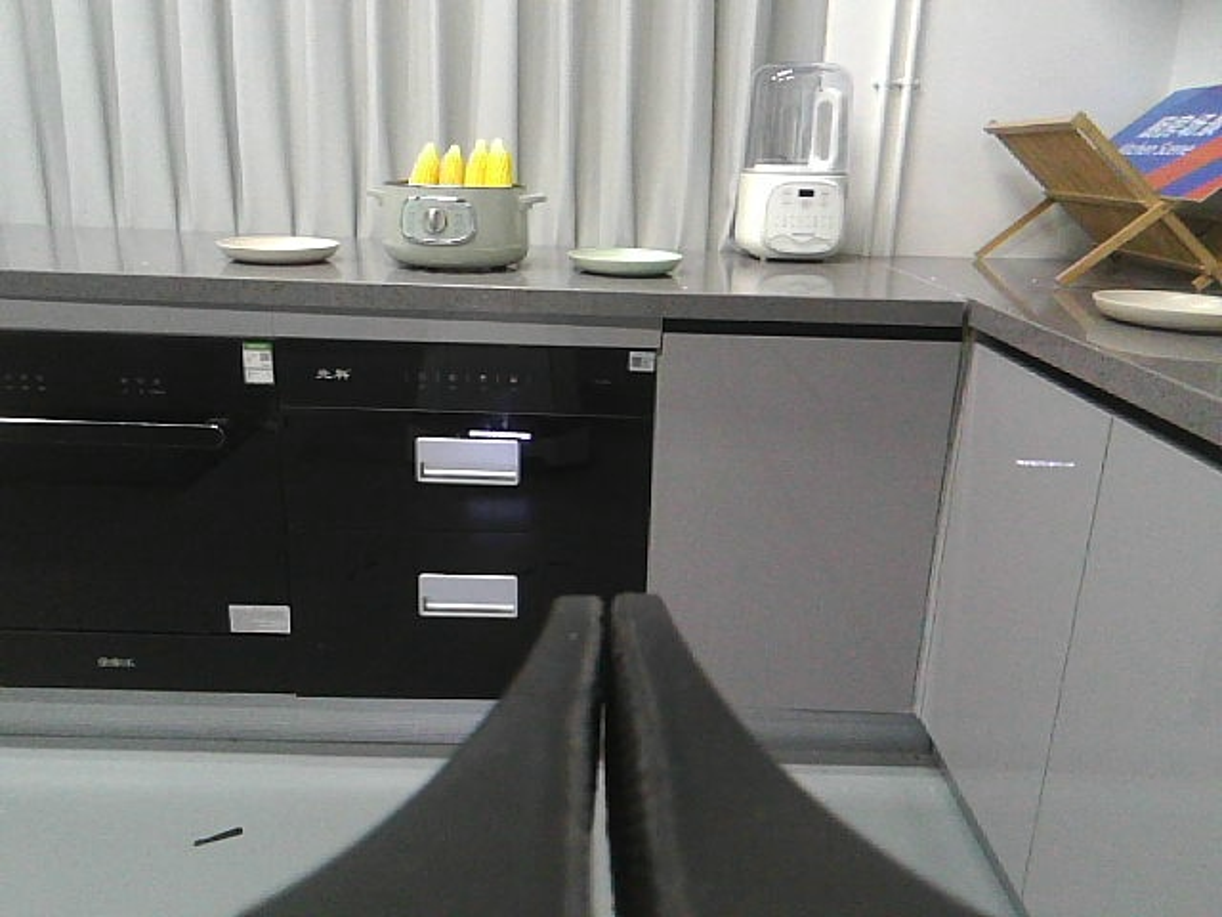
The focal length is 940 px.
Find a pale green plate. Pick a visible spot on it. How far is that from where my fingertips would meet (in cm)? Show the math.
Where the fingertips would meet: pixel (612, 664), depth ≈ 12.0 cm
Pale green plate: pixel (627, 262), depth ≈ 154.7 cm
Ahead = object depth - fingertip depth = 154.7 - 12.0 = 142.7 cm
Right of the fingertips ≈ 2.6 cm
Down from the fingertips ≈ -30.1 cm
Total distance = √(ahead² + right² + down²) = √(142.7² + 2.6² + (-30.1)²) = 145.9 cm
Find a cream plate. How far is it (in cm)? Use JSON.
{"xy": [279, 251], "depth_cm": 153.9}
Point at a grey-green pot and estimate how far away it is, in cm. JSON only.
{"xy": [453, 226], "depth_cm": 150.1}
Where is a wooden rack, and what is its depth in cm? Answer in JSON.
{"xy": [1096, 184], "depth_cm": 164.8}
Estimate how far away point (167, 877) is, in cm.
137.3
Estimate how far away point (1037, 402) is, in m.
1.215
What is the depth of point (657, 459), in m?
1.464
